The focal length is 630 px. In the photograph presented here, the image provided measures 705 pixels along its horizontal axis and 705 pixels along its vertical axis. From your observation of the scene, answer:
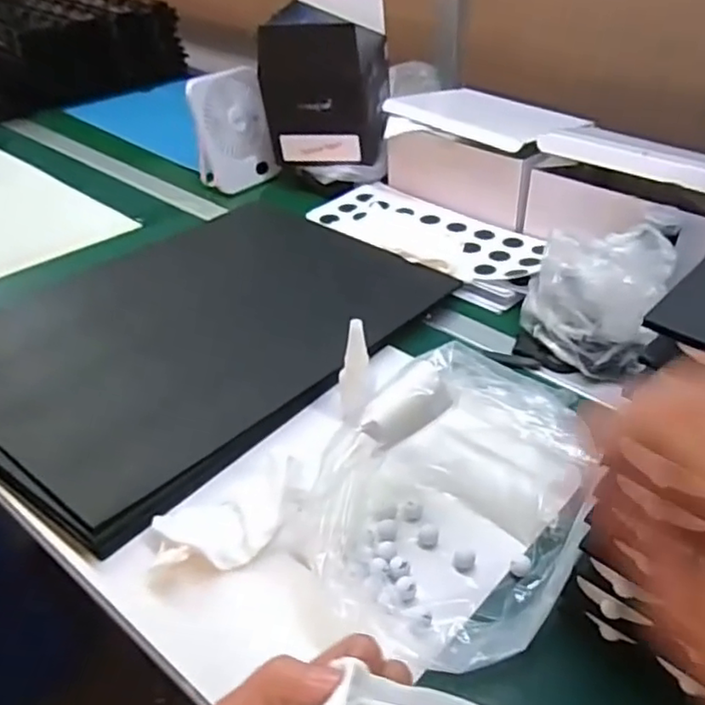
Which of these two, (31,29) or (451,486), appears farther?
(31,29)

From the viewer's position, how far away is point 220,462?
0.592 m

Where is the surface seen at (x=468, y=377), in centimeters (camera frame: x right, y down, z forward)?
(9.7, 2.2, 51.8)

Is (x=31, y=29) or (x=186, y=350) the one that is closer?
(x=186, y=350)

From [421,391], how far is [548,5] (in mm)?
1451

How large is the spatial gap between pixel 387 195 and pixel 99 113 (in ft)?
2.548

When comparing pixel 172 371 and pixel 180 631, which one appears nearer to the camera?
pixel 180 631

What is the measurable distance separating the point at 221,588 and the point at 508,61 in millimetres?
1588

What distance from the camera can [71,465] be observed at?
595 mm

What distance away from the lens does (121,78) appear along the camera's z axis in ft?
5.000

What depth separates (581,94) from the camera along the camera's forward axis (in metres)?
1.614

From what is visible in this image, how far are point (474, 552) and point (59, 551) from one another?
0.326 m

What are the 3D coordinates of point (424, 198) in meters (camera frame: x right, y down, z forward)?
(0.119, -0.239, 1.030)

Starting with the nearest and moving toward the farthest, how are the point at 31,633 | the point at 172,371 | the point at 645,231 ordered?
1. the point at 645,231
2. the point at 172,371
3. the point at 31,633

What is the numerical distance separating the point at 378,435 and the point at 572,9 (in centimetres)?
146.7

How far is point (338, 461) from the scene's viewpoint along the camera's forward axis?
470 mm

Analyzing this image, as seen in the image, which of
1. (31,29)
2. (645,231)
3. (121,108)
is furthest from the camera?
(121,108)

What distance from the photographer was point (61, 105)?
4.792 ft

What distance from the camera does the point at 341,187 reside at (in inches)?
41.56

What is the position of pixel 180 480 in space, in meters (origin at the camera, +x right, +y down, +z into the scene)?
(-0.148, 0.115, 0.566)

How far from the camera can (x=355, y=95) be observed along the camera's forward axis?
977mm

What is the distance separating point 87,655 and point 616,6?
5.914ft

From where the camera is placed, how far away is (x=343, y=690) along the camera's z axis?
251 mm
